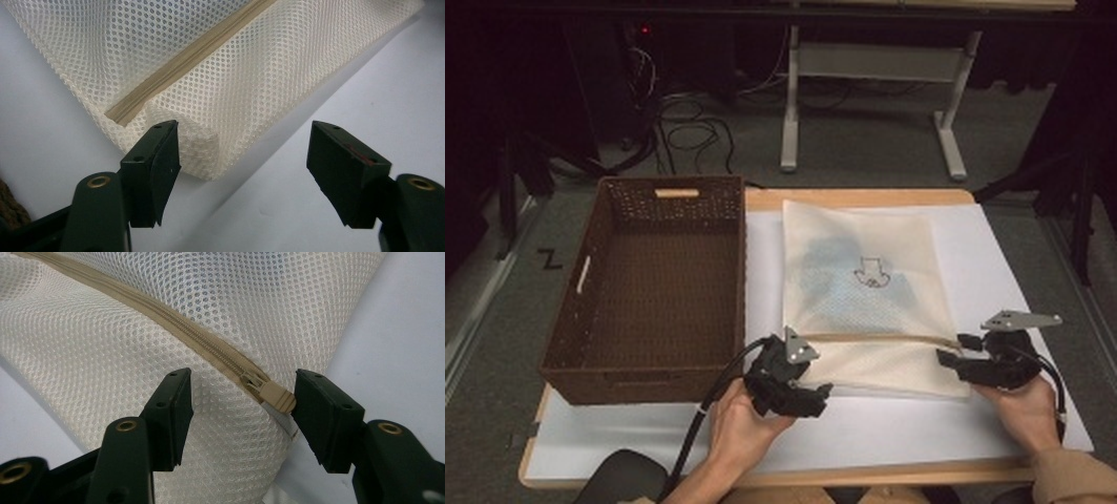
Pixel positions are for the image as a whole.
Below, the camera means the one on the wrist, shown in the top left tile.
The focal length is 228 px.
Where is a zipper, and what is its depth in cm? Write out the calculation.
Position in the image: (184, 58)
Edges: (184, 49), (197, 65)
Span in the image = √((197 − 184)² + (65 − 49)²) = 21 px
True span ≈ 1.4 cm
Distance from the camera = focal length × true span / span in the image = 228 × 1.4 / 21 = 15.2 cm
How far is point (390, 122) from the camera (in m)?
0.173
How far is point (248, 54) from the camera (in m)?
0.171
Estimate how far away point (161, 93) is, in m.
0.160
